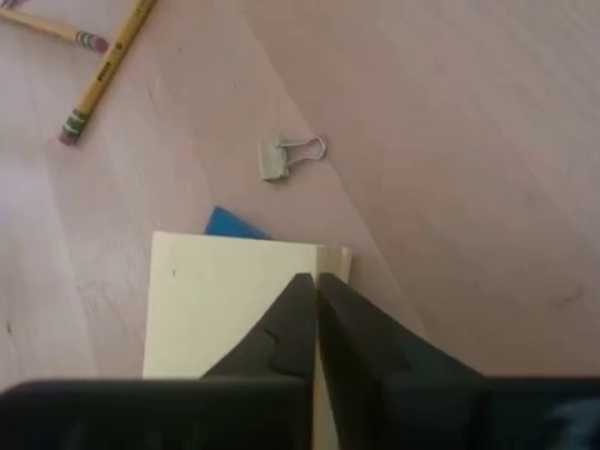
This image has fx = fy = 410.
The distance of the small binder clip at x=288, y=155 from the spot at x=64, y=274 is about 14 cm.
The scene depth at the spot at x=74, y=146 is 21 cm.
Of the small binder clip at x=288, y=155 and the spot at x=486, y=245, the one in front from the camera's view is the spot at x=486, y=245.
The segment joining the spot at x=486, y=245 and the spot at x=424, y=125 has a length of 4 cm.
The z-distance from the camera to the spot at x=530, y=19 is 12 cm.
The spot at x=64, y=274 sits 20 cm from the camera.
Depth-wise, of the spot at x=334, y=328 and the spot at x=424, y=125, the nearer is the spot at x=334, y=328.
The scene depth at the spot at x=574, y=358 is 10 cm.
